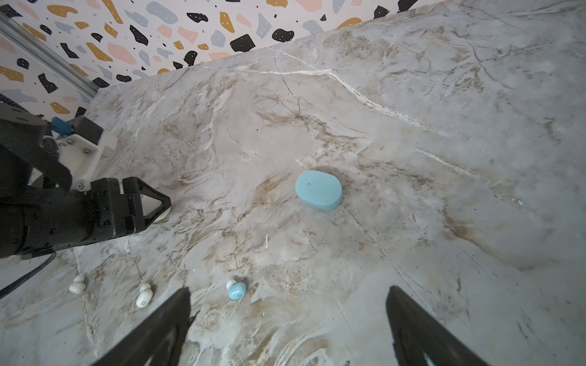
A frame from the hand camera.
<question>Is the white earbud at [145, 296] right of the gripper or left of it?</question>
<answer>left</answer>
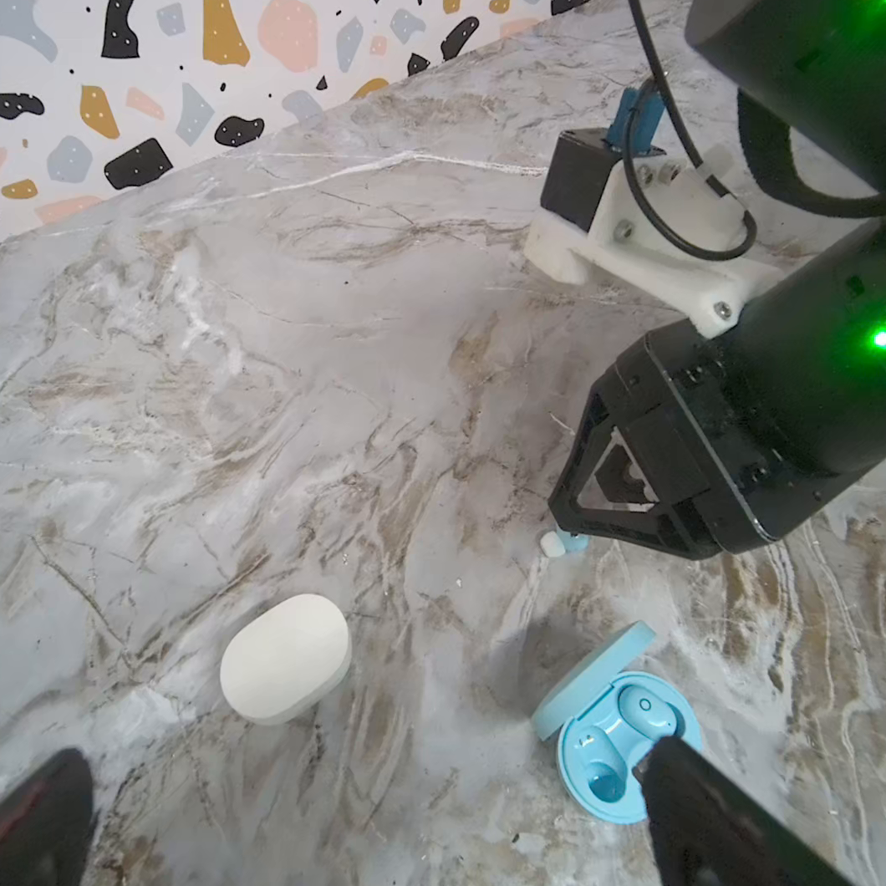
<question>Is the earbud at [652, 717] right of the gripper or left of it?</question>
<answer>right</answer>
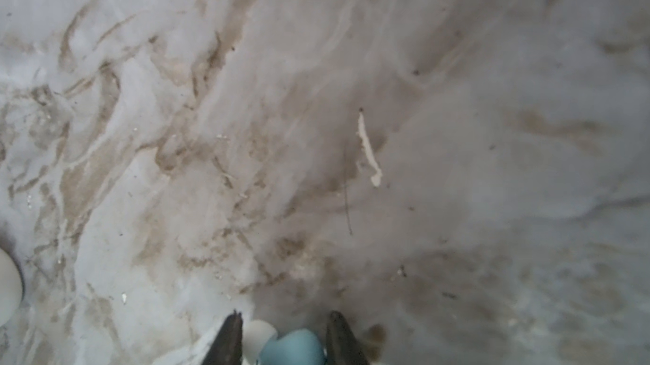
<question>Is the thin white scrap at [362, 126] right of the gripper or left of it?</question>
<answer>right</answer>
